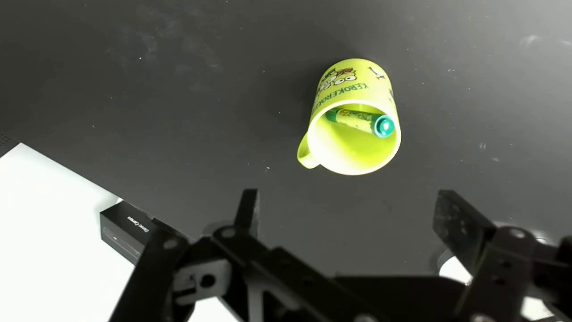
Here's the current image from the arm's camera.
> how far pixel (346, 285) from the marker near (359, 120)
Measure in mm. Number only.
237
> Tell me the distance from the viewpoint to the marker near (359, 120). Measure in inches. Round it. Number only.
12
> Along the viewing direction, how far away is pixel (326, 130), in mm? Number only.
368
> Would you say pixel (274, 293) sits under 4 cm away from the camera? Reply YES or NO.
NO
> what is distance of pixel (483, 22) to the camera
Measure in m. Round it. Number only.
0.31
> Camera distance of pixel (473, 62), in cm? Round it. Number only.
34
